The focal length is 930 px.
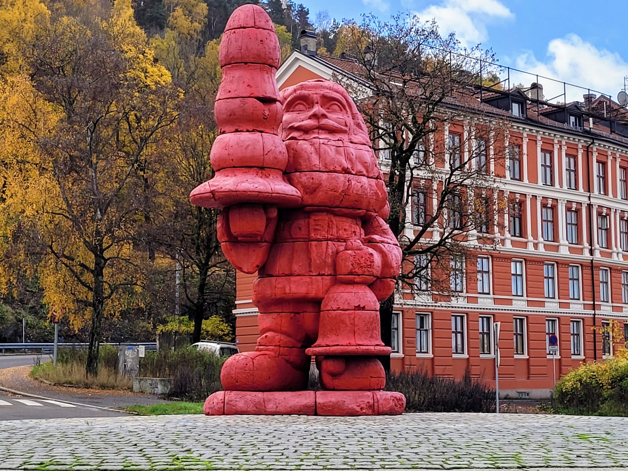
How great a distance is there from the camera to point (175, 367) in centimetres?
2623

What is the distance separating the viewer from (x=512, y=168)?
4195 centimetres

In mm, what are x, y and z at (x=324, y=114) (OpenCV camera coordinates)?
(122, -1466, 11257)

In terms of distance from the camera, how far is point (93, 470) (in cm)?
557

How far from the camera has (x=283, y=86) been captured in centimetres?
3826

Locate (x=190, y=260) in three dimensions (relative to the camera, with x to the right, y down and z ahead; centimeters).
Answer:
(-544, 111, 4099)

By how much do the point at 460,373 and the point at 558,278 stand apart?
26.9 ft

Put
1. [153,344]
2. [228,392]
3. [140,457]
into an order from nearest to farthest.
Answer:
1. [140,457]
2. [228,392]
3. [153,344]

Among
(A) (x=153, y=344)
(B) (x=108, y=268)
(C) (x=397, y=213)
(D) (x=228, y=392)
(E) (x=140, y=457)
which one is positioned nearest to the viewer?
(E) (x=140, y=457)

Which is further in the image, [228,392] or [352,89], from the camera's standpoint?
[352,89]

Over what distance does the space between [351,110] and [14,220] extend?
20.2 m

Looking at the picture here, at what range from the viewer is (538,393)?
40397 millimetres

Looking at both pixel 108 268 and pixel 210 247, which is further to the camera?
pixel 210 247

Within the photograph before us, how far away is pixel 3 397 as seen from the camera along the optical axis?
24.3m

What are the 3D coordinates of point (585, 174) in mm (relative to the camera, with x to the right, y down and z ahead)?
(13078, -2930, 45163)

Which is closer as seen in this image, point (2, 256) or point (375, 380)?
point (375, 380)

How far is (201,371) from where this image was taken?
81.3ft

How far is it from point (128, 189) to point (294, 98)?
63.8ft

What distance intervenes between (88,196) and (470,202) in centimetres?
1153

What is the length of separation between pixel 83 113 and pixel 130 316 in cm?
1890

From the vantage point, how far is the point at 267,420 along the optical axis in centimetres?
921

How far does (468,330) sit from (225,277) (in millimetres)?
11440

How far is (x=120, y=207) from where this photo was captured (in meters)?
30.4
